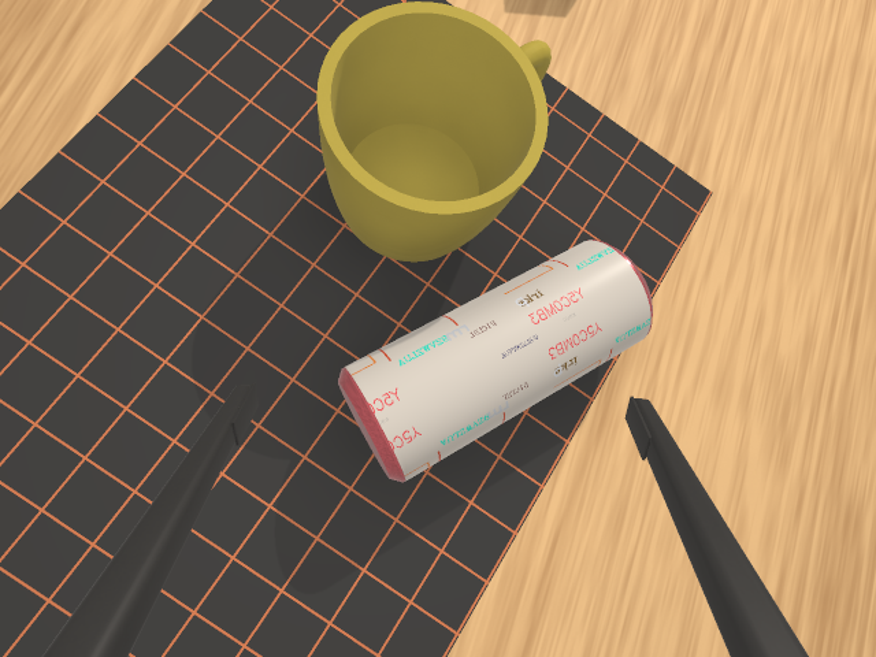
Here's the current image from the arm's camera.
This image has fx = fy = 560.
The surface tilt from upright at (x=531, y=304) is 65 degrees.
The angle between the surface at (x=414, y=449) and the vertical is 53 degrees.
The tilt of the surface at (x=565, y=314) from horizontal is 2 degrees.
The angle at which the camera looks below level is 75 degrees.
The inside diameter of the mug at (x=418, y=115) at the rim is 0.077 m.
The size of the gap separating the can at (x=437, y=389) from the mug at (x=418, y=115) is 0.024 m.
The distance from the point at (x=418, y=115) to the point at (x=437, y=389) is 0.143 m.
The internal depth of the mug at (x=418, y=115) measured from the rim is 0.069 m.
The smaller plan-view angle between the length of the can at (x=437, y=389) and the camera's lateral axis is 30 degrees.
